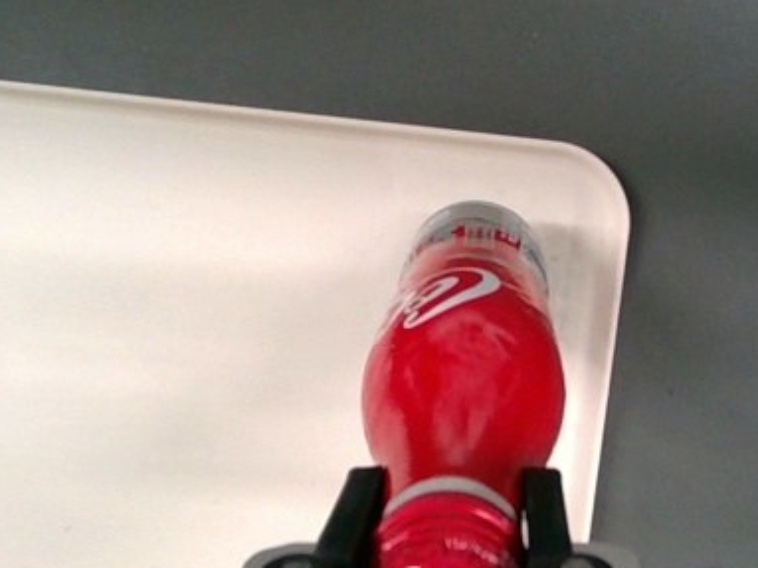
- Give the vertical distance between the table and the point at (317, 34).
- 0.0 cm.
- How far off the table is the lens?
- 33.7 cm.
